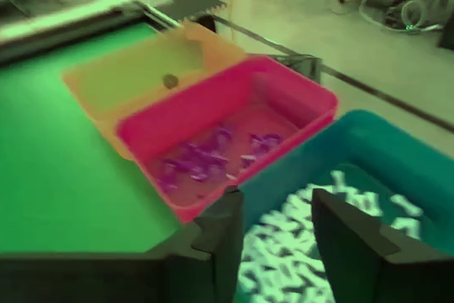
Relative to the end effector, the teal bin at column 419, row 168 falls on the right.
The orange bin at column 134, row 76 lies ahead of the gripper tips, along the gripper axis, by 28 cm.
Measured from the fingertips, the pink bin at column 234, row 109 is 24 cm away.
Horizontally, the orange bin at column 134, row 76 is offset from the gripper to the left.
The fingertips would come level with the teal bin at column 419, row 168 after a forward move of 11 cm.
